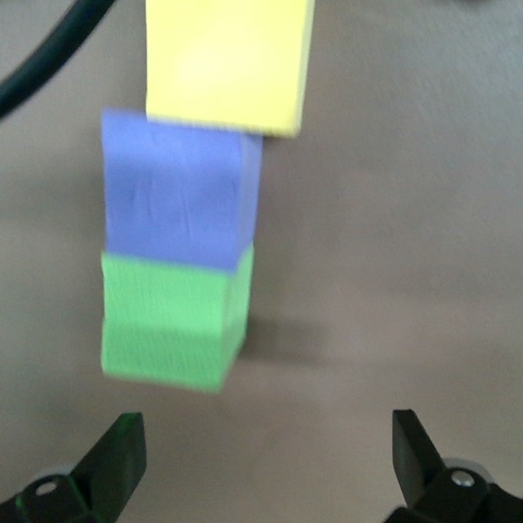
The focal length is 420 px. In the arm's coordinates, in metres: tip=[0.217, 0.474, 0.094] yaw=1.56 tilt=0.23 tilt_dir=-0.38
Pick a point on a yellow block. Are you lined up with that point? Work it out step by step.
Yellow block: pixel (229, 63)
Spot straight below the gripper: (290, 314)
Offset right in the picture: about -0.016 m
Offset up in the picture: about 0.130 m
Picture right, in the arm's axes = (cos(yaw), sin(yaw)) = (cos(1.56), sin(1.56)) = (0.011, 1.000)
Picture up, in the arm's axes = (-sin(yaw), cos(yaw)) = (-1.000, 0.011)
Move = offset right * picture right + offset up * picture up = -0.016 * (0.011, 1.000) + 0.130 * (-1.000, 0.011) = (-0.130, -0.015) m
New position = tip + move = (0.217, 0.474) + (-0.130, -0.015) = (0.087, 0.459) m
Length of the move = sqrt((-0.130)^2 + (-0.015)^2) = 0.131 m
Lined up (within 0.02 m)? 0.131 >= 0.02, so no
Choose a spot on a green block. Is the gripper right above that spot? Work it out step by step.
Green block: pixel (172, 319)
Spot straight below the gripper: (290, 314)
Offset right in the picture: about -0.048 m
Offset up in the picture: about 0.025 m
Picture right, in the arm's axes = (cos(yaw), sin(yaw)) = (cos(1.56), sin(1.56)) = (0.011, 1.000)
Picture up, in the arm's axes = (-sin(yaw), cos(yaw)) = (-1.000, 0.011)
Move = offset right * picture right + offset up * picture up = -0.048 * (0.011, 1.000) + 0.025 * (-1.000, 0.011) = (-0.026, -0.048) m
New position = tip + move = (0.217, 0.474) + (-0.026, -0.048) = (0.191, 0.426) m
Length of the move = sqrt((-0.026)^2 + (-0.048)^2) = 0.055 m
Lined up (within 0.02 m)? 0.055 >= 0.02, so no
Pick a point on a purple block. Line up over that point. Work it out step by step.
Purple block: pixel (178, 187)
Spot straight below the gripper: (290, 314)
Offset right in the picture: about -0.040 m
Offset up in the picture: about 0.084 m
Picture right, in the arm's axes = (cos(yaw), sin(yaw)) = (cos(1.56), sin(1.56)) = (0.011, 1.000)
Picture up, in the arm's axes = (-sin(yaw), cos(yaw)) = (-1.000, 0.011)
Move = offset right * picture right + offset up * picture up = -0.040 * (0.011, 1.000) + 0.084 * (-1.000, 0.011) = (-0.084, -0.039) m
New position = tip + move = (0.217, 0.474) + (-0.084, -0.039) = (0.133, 0.435) m
Length of the move = sqrt((-0.084)^2 + (-0.039)^2) = 0.093 m
Already lined up (within 0.02 m)? 0.093 >= 0.02, so no
